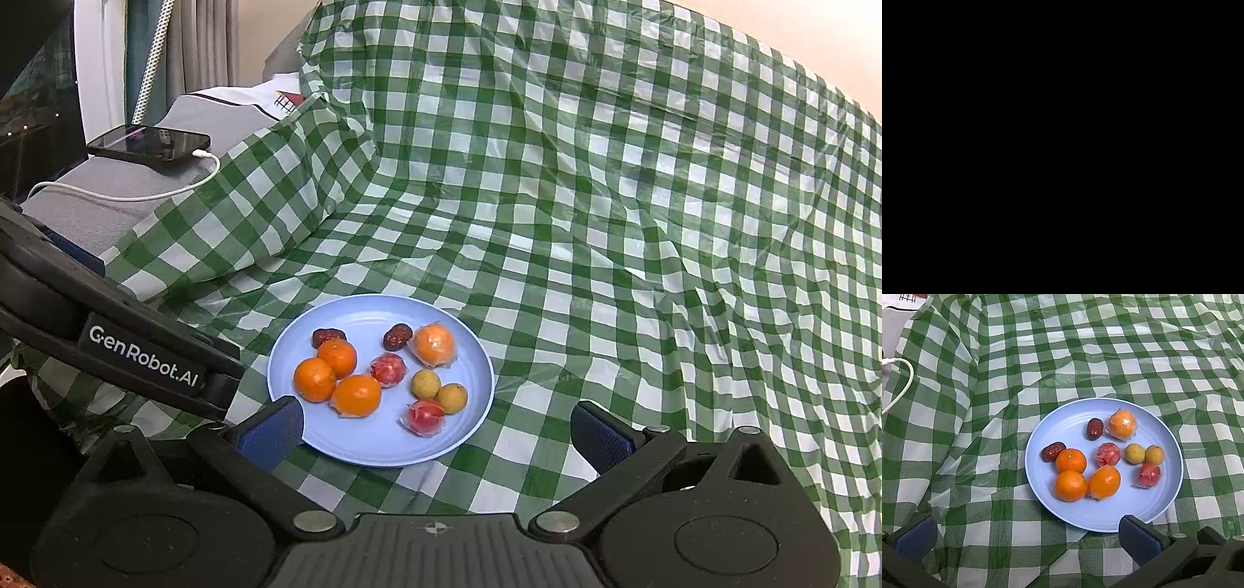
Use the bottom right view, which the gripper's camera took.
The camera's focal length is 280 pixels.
In this photo, of the blue plate near (1170, 499) and the surface at (1019, 415), the one closer to the camera is the blue plate near (1170, 499).
The range from the camera to the fruit near (1071, 461) is 33.2 cm.
Looking through the camera, the surface at (1209, 302) is about 56.4 cm away.
Looking through the camera, the surface at (967, 448) is about 36.6 cm away.
For the surface at (1034, 506) versus the surface at (897, 297), closer to the camera is the surface at (1034, 506).
The z-distance from the camera to the surface at (989, 584) is 25.8 cm.
The fruit near (1071, 461) lies at a distance from the blue plate near (1170, 499) of about 12.6 cm.
